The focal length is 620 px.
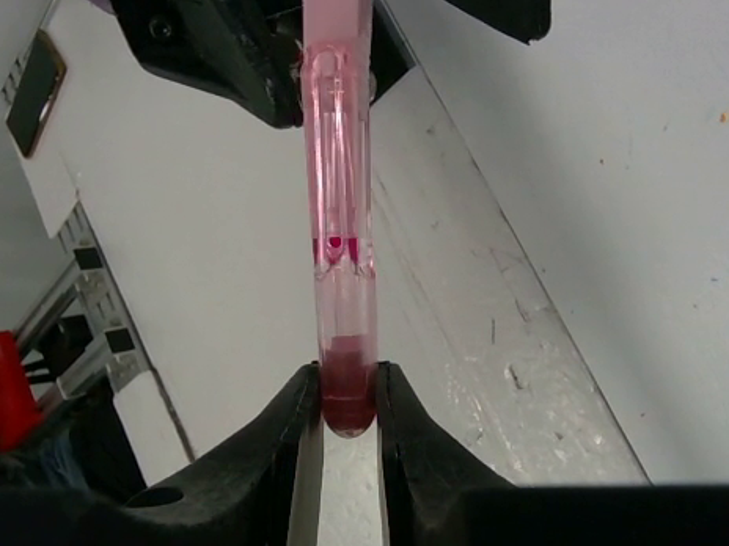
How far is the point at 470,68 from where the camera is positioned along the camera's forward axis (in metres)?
0.43

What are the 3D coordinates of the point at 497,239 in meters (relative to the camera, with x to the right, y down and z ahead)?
(0.093, -0.023, 0.435)

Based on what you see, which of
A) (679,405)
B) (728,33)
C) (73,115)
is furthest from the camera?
(73,115)

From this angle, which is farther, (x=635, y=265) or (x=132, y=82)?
(x=132, y=82)

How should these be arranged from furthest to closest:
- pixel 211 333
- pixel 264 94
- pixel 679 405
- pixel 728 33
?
pixel 211 333, pixel 679 405, pixel 728 33, pixel 264 94

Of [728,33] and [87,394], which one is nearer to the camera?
[728,33]

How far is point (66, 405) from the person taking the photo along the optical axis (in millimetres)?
838

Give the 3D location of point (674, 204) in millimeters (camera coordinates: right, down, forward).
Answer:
(182, -40, 361)

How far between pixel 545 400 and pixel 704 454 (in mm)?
102

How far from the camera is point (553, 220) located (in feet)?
1.34

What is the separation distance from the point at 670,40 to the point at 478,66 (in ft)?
0.40

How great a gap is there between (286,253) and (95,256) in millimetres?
331

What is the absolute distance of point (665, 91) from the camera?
35.7 cm

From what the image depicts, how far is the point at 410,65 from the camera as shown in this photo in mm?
462

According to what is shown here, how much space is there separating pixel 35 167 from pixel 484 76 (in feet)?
2.20

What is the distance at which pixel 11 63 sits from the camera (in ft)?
2.81

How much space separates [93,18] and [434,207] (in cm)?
50.6

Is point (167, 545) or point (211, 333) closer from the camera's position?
point (167, 545)

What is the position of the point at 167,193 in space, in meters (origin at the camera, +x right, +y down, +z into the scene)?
(-0.212, -0.085, 0.675)

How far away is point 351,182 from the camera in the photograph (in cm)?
12.9

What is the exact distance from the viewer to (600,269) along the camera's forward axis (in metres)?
0.39

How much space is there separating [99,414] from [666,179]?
32.45 inches

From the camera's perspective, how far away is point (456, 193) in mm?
451
